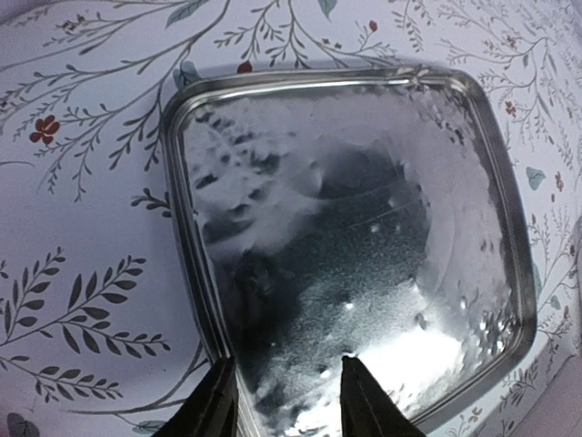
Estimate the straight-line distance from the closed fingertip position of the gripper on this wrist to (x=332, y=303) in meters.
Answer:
0.039

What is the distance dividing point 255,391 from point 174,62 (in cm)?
14.6

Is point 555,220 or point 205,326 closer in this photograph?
point 205,326

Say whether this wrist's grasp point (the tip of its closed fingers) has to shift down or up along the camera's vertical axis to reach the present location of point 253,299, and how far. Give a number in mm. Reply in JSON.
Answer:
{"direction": "up", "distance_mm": 19}

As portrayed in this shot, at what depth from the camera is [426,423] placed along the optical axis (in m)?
0.131

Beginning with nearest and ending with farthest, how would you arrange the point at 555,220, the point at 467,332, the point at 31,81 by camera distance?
the point at 31,81 → the point at 467,332 → the point at 555,220

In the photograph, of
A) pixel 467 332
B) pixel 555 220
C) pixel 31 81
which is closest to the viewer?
pixel 31 81

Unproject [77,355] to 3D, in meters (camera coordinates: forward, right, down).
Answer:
(0.097, -0.085, 0.057)

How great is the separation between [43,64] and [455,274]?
0.773ft

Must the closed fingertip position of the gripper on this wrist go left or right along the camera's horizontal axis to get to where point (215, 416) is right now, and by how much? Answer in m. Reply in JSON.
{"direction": "left", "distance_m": 0.019}

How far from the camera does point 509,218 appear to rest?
0.162m

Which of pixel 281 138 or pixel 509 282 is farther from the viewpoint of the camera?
pixel 509 282

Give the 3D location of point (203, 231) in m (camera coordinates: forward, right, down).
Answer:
(0.117, -0.033, 0.007)

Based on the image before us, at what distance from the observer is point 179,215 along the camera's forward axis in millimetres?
116

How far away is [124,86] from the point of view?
0.380 feet

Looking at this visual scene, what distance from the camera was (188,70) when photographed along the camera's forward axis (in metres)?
0.124

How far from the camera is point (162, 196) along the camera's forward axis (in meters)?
0.115

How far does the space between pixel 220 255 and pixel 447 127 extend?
0.461ft

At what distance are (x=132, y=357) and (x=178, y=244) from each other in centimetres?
5.0

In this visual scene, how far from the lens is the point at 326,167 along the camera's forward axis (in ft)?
0.439

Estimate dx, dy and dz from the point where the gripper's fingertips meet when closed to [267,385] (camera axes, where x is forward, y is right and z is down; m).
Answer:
(0.020, -0.009, 0.018)

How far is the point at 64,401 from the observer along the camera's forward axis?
91mm

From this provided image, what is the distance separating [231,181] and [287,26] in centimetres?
8.8

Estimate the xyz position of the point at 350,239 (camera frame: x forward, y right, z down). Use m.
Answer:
(0.131, 0.027, 0.011)

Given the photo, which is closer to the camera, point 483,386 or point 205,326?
point 205,326

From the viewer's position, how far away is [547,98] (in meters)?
0.205

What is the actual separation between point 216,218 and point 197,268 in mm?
20
